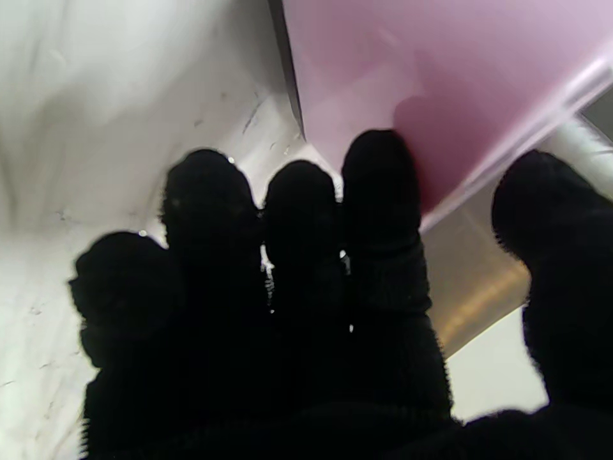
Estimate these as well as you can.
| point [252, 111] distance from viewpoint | 150 millimetres. |
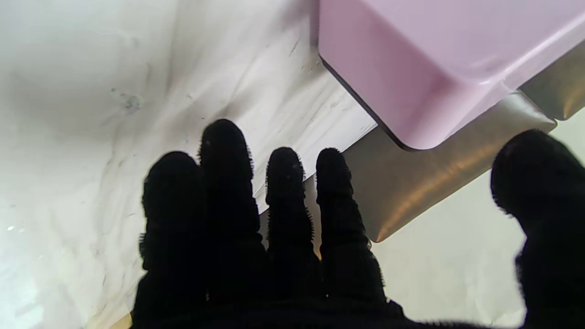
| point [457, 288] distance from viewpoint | 427 millimetres. |
